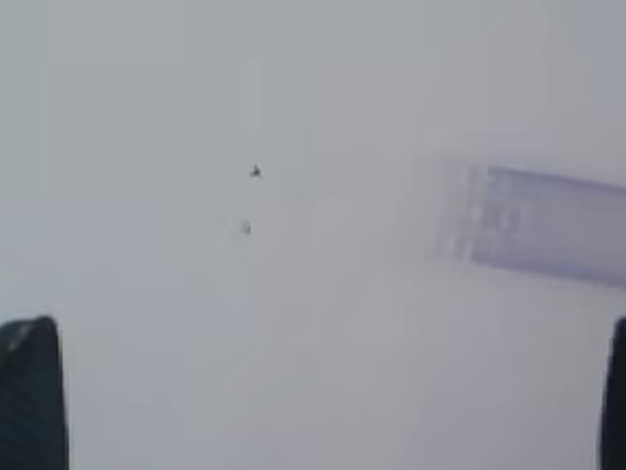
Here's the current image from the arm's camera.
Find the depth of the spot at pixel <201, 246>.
372 mm
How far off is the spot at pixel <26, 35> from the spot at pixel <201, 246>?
97 mm
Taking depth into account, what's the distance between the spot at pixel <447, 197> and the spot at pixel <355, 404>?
78 mm
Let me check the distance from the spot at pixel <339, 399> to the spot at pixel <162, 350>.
64 mm
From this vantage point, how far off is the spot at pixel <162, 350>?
377 mm
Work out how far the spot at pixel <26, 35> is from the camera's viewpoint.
371 mm
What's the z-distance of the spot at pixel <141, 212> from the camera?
373 mm
